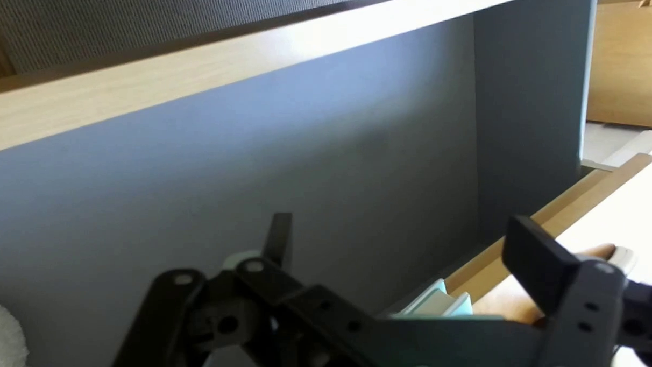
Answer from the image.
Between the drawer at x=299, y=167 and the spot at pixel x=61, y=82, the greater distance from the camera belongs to the drawer at x=299, y=167.
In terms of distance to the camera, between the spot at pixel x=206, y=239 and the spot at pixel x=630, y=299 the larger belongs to the spot at pixel x=206, y=239.
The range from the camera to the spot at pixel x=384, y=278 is six hundred fifty-one millimetres.
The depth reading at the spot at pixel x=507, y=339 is ninety millimetres.
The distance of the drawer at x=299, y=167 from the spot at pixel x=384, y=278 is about two hundred seventy-seven millimetres.
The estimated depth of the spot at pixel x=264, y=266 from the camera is one hundred fifteen millimetres.
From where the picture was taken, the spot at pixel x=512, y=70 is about five hundred forty-five millimetres away.
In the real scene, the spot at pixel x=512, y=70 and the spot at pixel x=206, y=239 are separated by four hundred fifty-nine millimetres, point to point.
